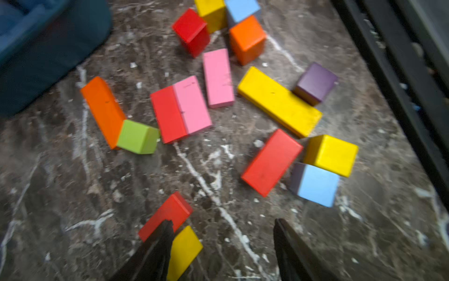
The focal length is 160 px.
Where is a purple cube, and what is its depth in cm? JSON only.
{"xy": [315, 84], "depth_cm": 15.4}
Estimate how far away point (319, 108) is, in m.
0.179
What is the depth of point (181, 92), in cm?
18.6
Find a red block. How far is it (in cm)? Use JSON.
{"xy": [275, 158], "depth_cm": 15.3}
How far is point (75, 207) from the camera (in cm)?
20.7
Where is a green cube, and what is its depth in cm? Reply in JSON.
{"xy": [138, 138], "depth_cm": 17.2}
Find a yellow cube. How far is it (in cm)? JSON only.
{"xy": [331, 153], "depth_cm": 14.7}
